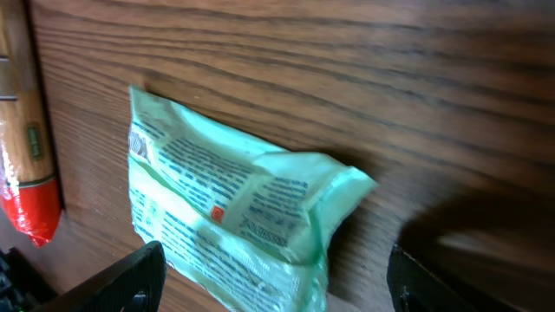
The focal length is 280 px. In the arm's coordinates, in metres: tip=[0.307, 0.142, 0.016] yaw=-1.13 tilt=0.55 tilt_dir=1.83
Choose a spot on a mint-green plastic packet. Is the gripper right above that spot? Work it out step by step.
Mint-green plastic packet: pixel (244, 203)
Where the gripper would land: (274, 257)
Gap right in the picture ≈ -0.016 m
Gap up in the picture ≈ 0.014 m
Picture right, in the arm's axes = (cos(yaw), sin(yaw)) = (cos(-1.13), sin(-1.13)) = (0.427, -0.904)
Picture up, in the arm's axes = (-sin(yaw), cos(yaw)) = (0.904, 0.427)
Move = gap right * picture right + gap up * picture up = -0.016 * (0.427, -0.904) + 0.014 * (0.904, 0.427) = (0.006, 0.020) m
Goal = tip + move = (0.307, 0.142) + (0.006, 0.020) = (0.313, 0.162) m
Distance to move = sqrt(0.006^2 + 0.020^2) = 0.021 m
Lined up (within 0.02 m)? 0.021 >= 0.02, so no
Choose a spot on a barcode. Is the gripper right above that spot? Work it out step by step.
Barcode: pixel (137, 141)
Where the gripper would land: (274, 257)
Gap right in the picture ≈ -0.081 m
Gap up in the picture ≈ 0.026 m
Picture right, in the arm's axes = (cos(yaw), sin(yaw)) = (cos(-1.13), sin(-1.13)) = (0.427, -0.904)
Picture up, in the arm's axes = (-sin(yaw), cos(yaw)) = (0.904, 0.427)
Move = gap right * picture right + gap up * picture up = -0.081 * (0.427, -0.904) + 0.026 * (0.904, 0.427) = (-0.011, 0.084) m
Goal = tip + move = (0.307, 0.142) + (-0.011, 0.084) = (0.296, 0.226) m
Distance to move = sqrt((-0.011)^2 + 0.084^2) = 0.085 m
Lined up (within 0.02 m)? 0.085 >= 0.02, so no
